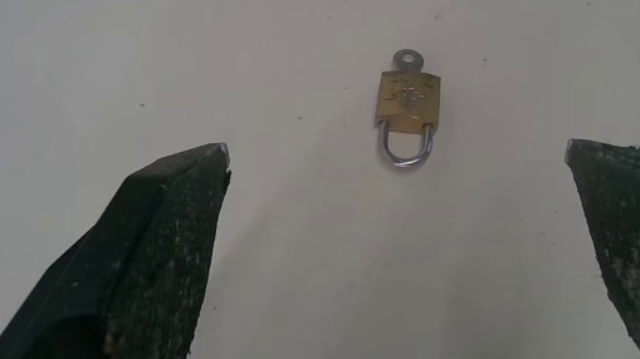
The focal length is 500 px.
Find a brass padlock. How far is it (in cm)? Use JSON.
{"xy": [409, 101], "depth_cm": 18.0}
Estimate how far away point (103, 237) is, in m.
0.064
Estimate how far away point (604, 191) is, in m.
0.089
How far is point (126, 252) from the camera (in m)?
0.062
